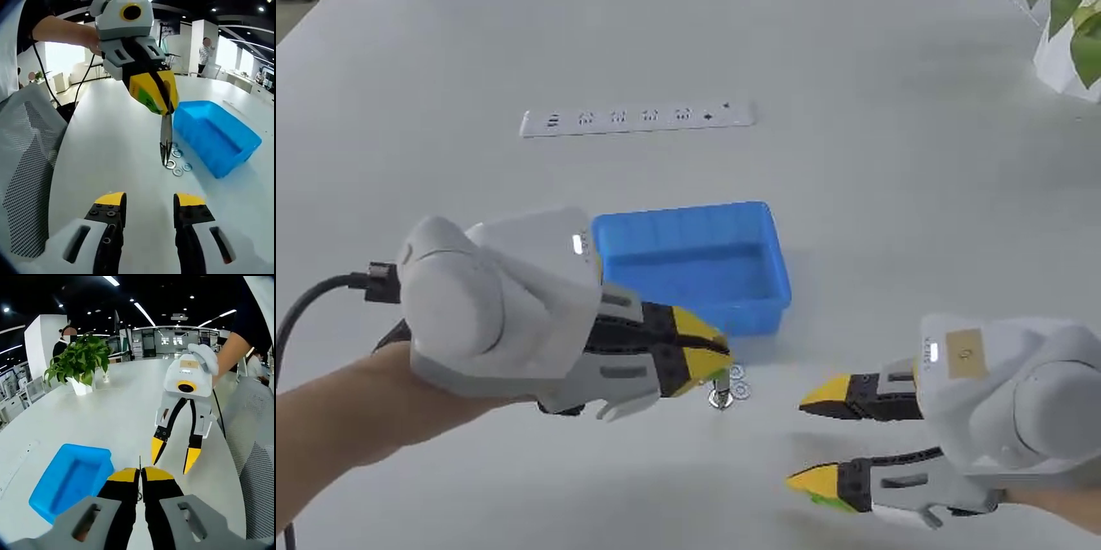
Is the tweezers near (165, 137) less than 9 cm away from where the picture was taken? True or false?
false
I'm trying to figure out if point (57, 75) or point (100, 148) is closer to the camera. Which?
point (100, 148)
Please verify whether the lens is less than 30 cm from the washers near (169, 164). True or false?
true
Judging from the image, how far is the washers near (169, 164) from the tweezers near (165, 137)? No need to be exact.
7 cm
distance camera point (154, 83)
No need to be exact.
11 cm
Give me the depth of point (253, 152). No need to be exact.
17 cm
